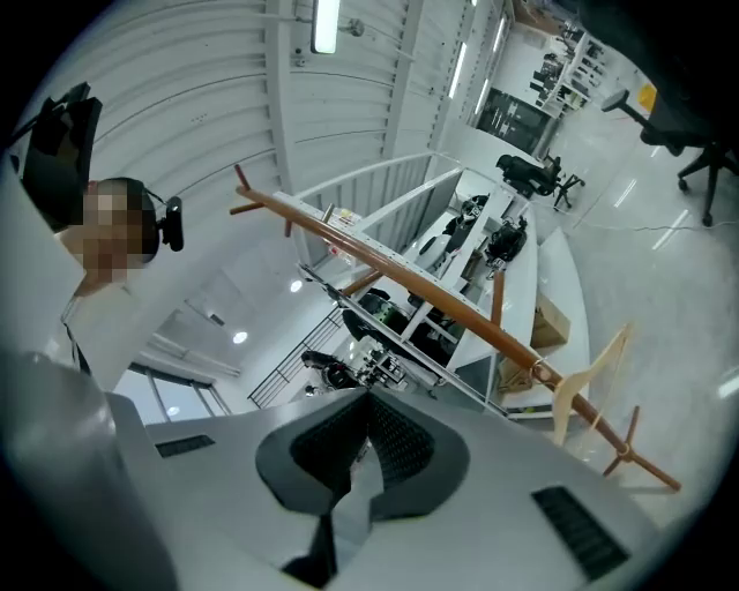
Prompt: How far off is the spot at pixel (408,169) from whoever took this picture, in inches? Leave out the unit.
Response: 57.0

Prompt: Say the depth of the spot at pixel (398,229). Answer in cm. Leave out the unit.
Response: 113.4

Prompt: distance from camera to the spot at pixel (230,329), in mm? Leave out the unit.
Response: 3766

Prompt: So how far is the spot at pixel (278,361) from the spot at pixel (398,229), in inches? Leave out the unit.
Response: 220.9

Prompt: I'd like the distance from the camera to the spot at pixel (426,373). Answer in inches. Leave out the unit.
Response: 76.8

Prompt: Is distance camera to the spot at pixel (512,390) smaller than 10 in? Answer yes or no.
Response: no

